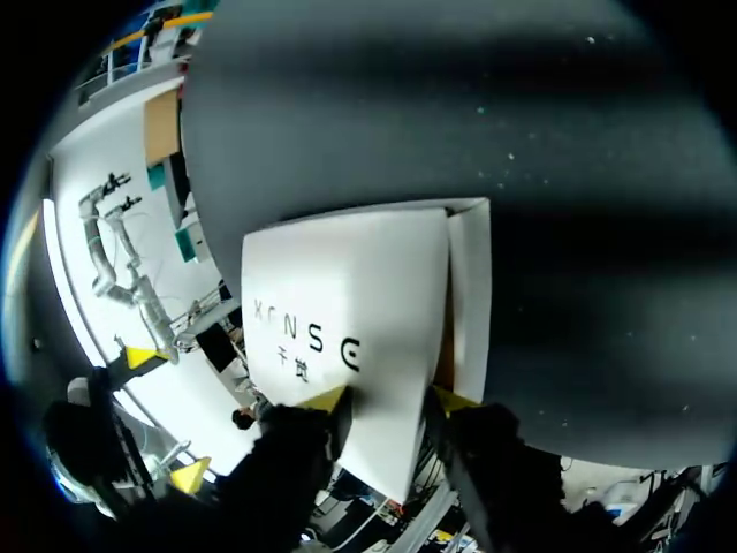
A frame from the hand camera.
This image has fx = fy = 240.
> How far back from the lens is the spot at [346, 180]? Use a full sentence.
The camera sees the spot at [346, 180] at a depth of 14.3 cm.
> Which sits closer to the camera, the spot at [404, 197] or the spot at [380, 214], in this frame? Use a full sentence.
The spot at [404, 197] and the spot at [380, 214] differ in depth, and the closer of them is the spot at [380, 214].
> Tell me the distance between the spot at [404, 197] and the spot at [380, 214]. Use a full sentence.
In the real scene, the spot at [404, 197] and the spot at [380, 214] are separated by 3.7 cm, point to point.
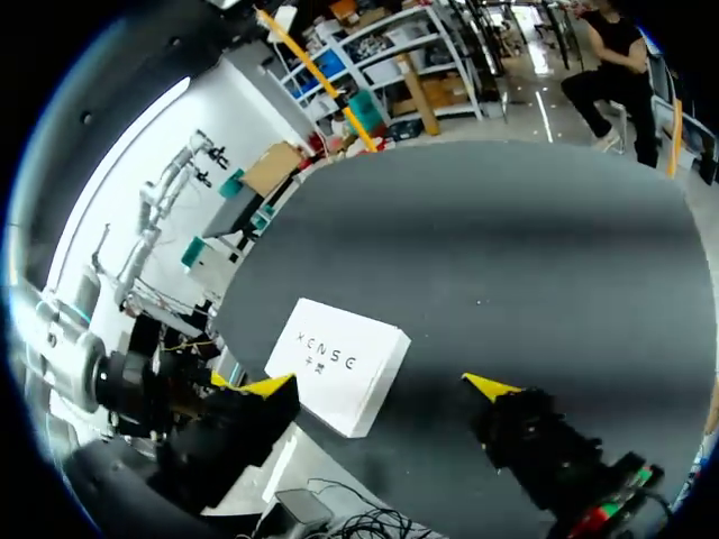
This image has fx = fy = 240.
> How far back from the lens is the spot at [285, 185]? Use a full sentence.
The camera sees the spot at [285, 185] at a depth of 310.6 cm.
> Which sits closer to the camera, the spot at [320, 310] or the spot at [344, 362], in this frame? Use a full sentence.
The spot at [320, 310] and the spot at [344, 362] differ in depth, and the closer of them is the spot at [344, 362].
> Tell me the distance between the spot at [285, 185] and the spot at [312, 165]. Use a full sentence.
In the real scene, the spot at [285, 185] and the spot at [312, 165] are separated by 54.0 cm, point to point.
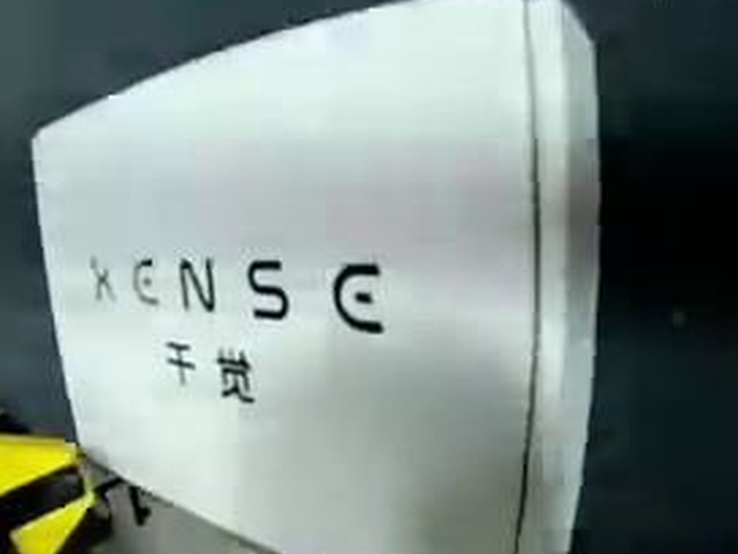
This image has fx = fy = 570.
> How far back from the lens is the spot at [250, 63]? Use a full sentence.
The camera sees the spot at [250, 63] at a depth of 12.9 cm.
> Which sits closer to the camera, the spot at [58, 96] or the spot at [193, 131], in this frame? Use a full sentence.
The spot at [58, 96] and the spot at [193, 131] differ in depth, and the closer of them is the spot at [193, 131].
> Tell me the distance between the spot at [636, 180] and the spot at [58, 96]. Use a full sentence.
In the real scene, the spot at [636, 180] and the spot at [58, 96] are separated by 27.5 cm, point to point.
